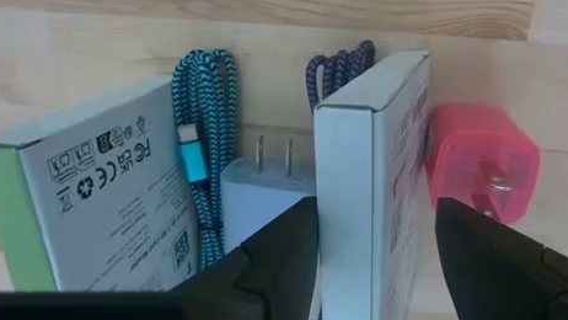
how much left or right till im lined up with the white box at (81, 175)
Left 8.8 centimeters
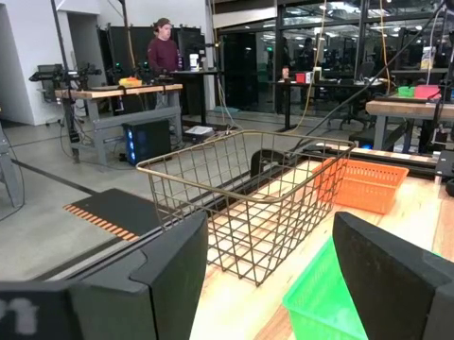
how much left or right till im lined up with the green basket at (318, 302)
Right 6.4 centimeters
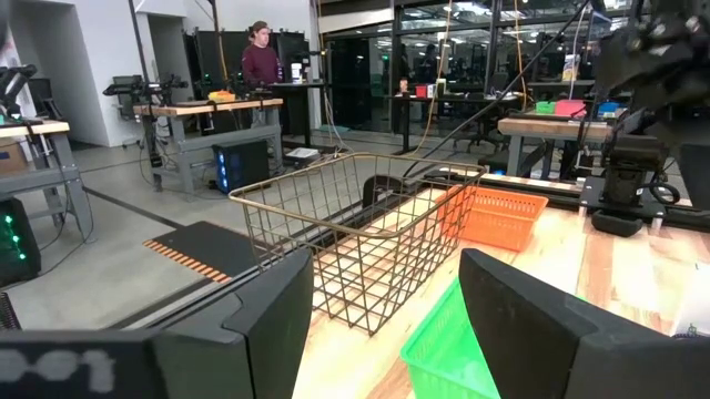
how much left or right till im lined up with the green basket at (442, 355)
Right 6.4 centimeters
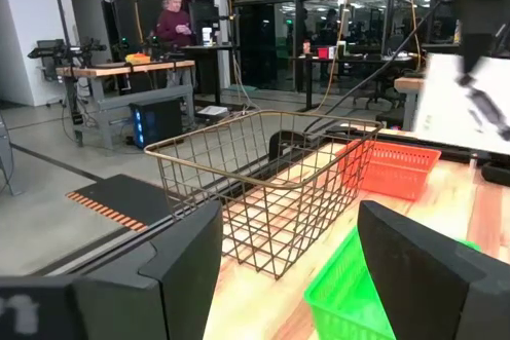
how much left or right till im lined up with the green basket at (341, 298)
Right 6.3 centimeters
